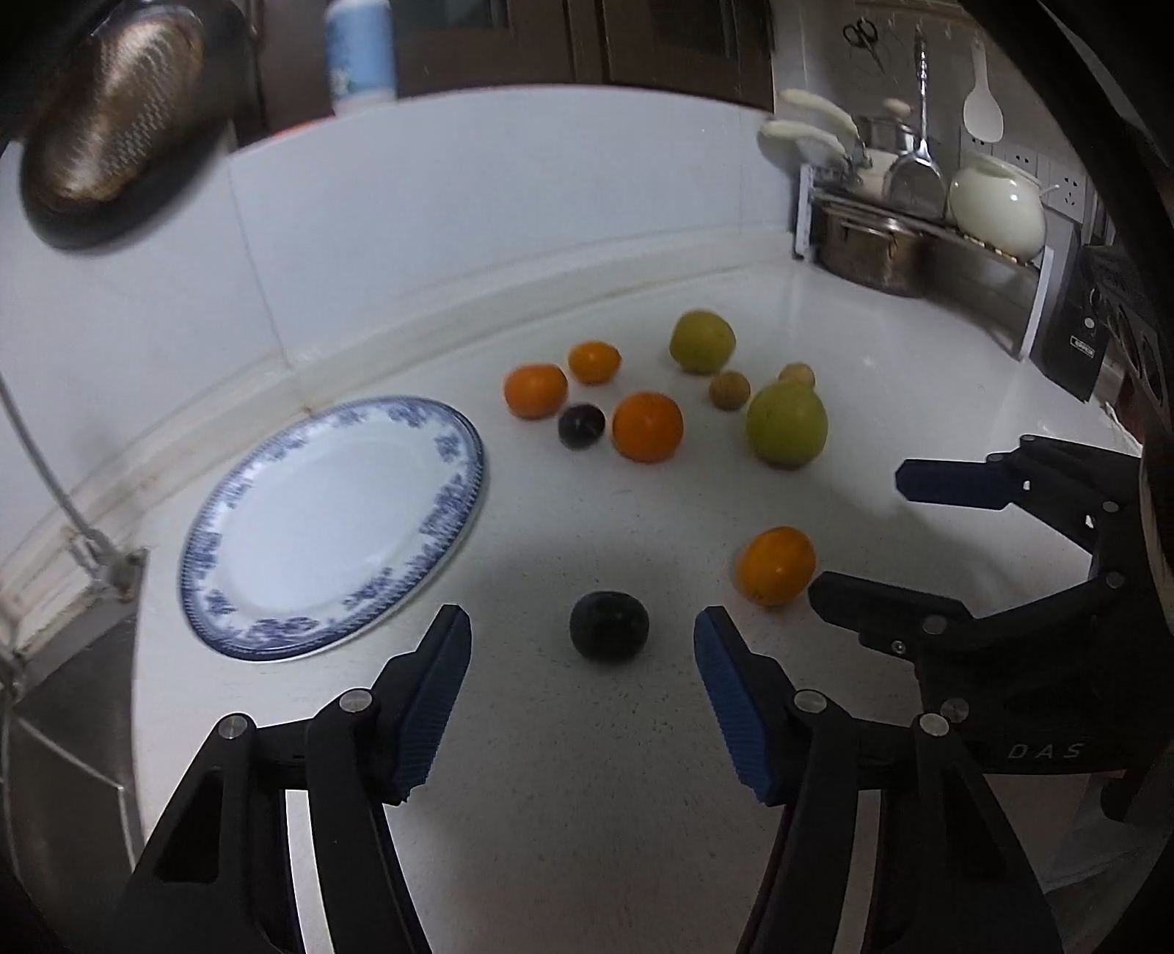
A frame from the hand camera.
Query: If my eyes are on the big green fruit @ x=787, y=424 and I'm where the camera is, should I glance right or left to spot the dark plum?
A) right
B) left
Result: B
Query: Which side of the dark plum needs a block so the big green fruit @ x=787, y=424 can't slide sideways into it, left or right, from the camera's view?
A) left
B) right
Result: B
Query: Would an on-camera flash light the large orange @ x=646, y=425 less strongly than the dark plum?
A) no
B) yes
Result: B
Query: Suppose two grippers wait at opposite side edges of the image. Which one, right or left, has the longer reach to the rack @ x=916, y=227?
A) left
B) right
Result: A
